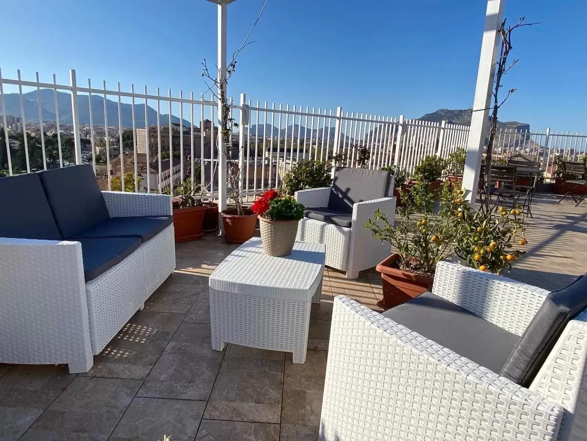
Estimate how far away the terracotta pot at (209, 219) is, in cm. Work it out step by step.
Opposite edges: (211, 202), (210, 232)
True size: about 38.8 cm
Apparent size = sqrt((211 - 210)^2 + (232 - 202)^2) = 30 px
Focal length: about 350 px
Depth = focal length * true size / apparent size = 350 * 38.8 / 30 = 452.7 cm
